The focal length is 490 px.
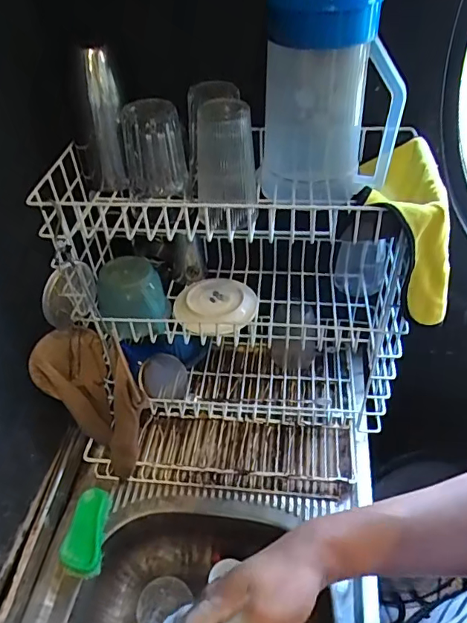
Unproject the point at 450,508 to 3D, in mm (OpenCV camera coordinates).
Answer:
(176, 160, 398)

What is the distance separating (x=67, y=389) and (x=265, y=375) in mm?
375

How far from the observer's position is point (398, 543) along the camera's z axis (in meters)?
0.39

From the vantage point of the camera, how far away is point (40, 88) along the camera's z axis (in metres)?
0.61

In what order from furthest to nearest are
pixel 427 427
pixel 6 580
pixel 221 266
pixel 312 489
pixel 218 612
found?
pixel 427 427 → pixel 221 266 → pixel 312 489 → pixel 6 580 → pixel 218 612

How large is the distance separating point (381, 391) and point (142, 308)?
1.331 ft

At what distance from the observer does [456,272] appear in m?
0.86

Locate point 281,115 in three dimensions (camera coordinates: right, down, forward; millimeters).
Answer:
(65, -264, 662)

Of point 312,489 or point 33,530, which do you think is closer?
point 33,530

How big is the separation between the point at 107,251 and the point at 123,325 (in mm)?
183

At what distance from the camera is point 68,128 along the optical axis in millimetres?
661

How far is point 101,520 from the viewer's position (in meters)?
0.74

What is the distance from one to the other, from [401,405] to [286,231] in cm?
60.0

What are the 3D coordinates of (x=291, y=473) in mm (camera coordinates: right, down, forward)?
(94, 263, 798)

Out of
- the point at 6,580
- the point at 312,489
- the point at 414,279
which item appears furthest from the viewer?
the point at 312,489

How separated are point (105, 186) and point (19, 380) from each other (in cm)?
29.7

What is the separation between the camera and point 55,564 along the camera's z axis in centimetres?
73.1

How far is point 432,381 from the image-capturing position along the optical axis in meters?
1.03

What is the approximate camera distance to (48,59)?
594 mm

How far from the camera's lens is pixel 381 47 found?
572 mm

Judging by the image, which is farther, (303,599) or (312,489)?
(312,489)

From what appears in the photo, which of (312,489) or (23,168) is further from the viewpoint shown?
(312,489)

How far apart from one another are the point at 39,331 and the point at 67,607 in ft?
1.29
